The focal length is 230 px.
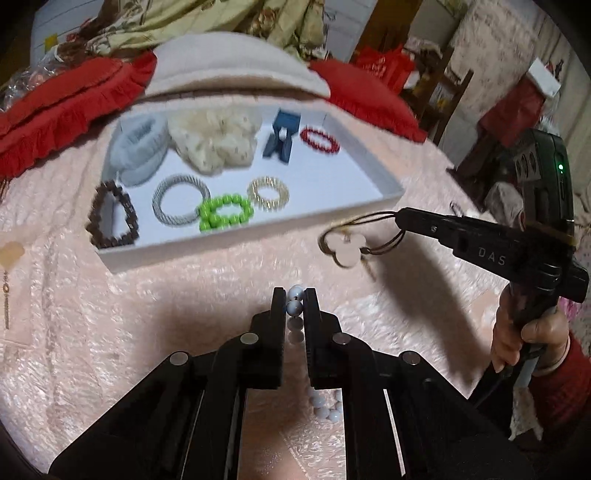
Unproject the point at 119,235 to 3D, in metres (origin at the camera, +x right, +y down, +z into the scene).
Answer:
(-0.148, -0.005, 0.154)

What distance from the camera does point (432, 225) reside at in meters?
0.15

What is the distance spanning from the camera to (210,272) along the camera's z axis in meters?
0.17

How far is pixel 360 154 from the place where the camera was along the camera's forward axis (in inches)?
12.57

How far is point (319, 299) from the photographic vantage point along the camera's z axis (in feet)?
0.60

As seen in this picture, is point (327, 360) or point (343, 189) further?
point (343, 189)

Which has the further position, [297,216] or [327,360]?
[297,216]

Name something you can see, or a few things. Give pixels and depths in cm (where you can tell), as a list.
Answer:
- brown bead bracelet (113, 213)
- pink bedspread (110, 332): 11.4 cm
- white tray (391, 192)
- clover pendant necklace (347, 249)
- white bead bracelet (294, 306)

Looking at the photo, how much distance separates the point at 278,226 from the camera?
0.19 metres

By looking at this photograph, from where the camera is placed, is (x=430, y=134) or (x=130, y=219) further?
(x=430, y=134)

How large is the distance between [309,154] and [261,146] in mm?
68

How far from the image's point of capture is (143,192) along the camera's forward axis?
0.18 meters

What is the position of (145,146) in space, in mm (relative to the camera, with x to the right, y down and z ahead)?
(-140, -91, 170)

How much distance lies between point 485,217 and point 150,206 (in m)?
0.69

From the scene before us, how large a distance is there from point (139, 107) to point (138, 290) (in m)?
0.31

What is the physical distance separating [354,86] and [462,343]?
58.1cm

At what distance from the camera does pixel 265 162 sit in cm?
26.0

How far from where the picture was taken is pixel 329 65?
1.629 feet
